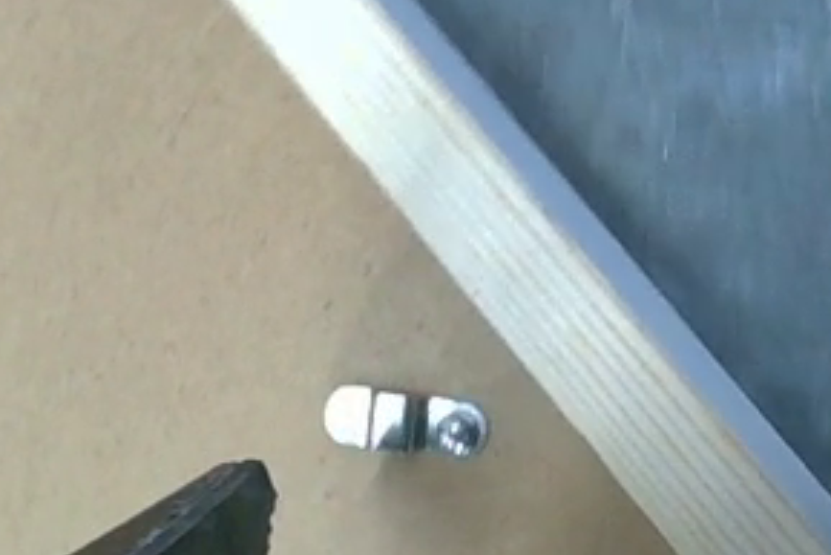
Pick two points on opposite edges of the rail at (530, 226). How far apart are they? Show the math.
Real size ≈ 2.0 cm
Edges: (457, 286), (573, 192)
Size in the image = √((573 - 457)² + (286 - 192)²) = 149 px
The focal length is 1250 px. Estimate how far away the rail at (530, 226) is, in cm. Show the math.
Depth = focal length × real size / size in the image = 1250 × 2.0 / 149 = 16.8 cm
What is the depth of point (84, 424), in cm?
18.9
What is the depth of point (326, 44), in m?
0.170
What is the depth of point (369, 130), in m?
0.169
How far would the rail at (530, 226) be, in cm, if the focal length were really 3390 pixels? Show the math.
Depth = focal length × real size / size in the image = 3390 × 2.0 / 149 = 45.5 cm
